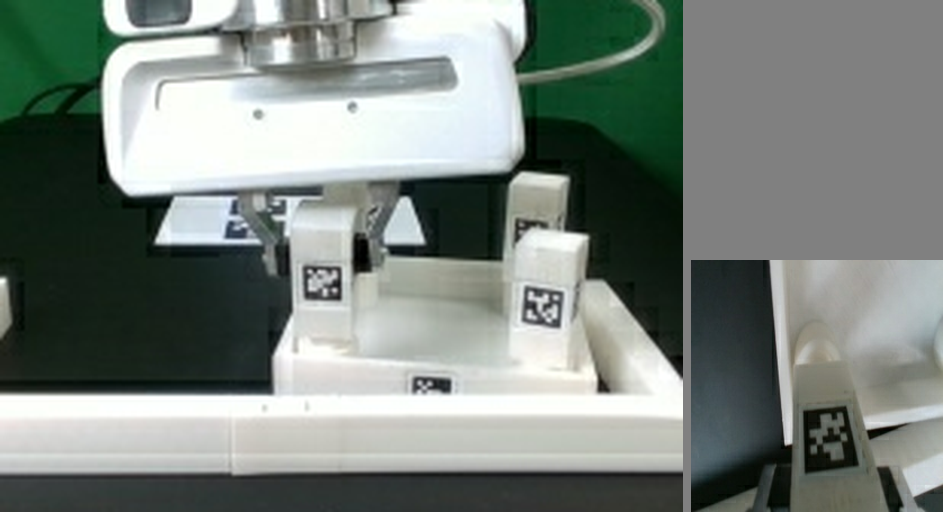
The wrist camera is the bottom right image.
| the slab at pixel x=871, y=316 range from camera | 14 cm |
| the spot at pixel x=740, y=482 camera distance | 16 cm |
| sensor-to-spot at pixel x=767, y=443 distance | 16 cm |
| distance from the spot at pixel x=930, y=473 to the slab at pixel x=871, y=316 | 9 cm |
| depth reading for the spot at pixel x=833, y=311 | 13 cm |
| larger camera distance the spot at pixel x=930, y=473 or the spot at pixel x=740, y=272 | the spot at pixel x=930, y=473 |
